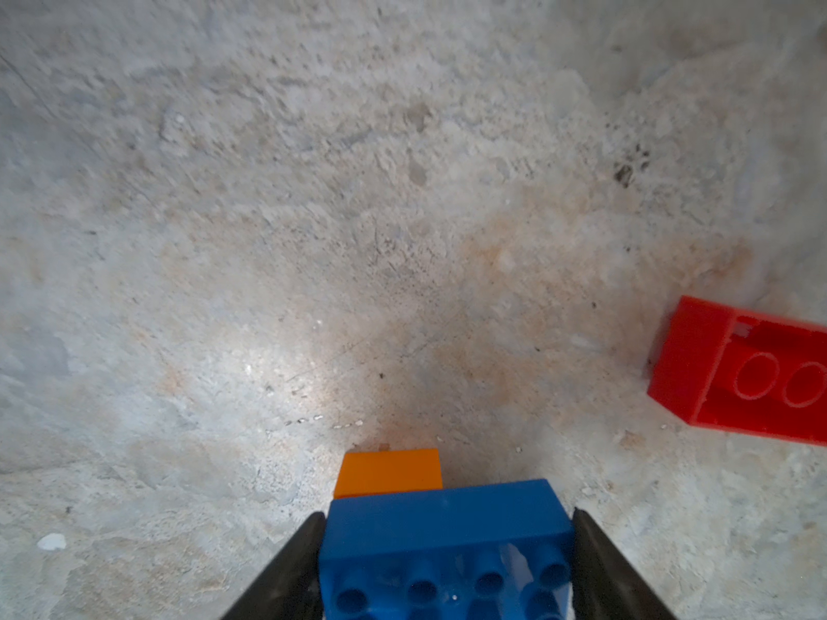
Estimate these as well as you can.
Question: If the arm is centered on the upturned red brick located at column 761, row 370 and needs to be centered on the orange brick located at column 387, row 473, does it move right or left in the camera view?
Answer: left

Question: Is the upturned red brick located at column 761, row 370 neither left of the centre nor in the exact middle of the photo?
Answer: yes

